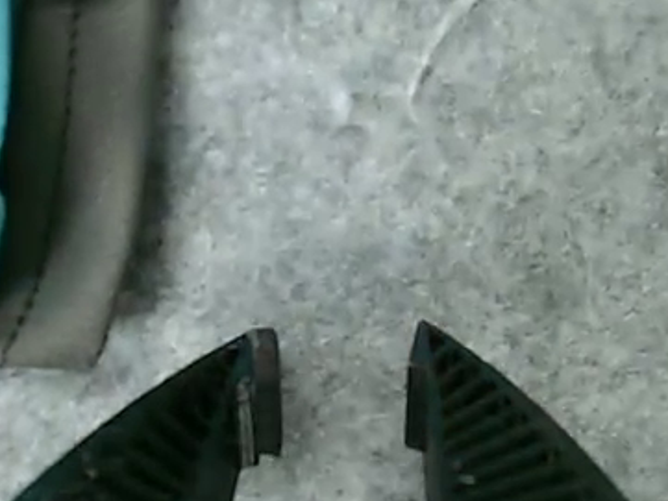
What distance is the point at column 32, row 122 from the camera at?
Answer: 107 millimeters
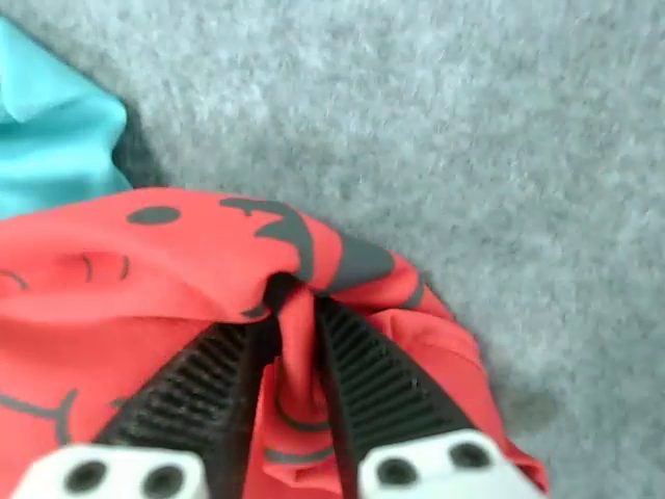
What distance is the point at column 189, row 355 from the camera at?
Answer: 103 millimeters
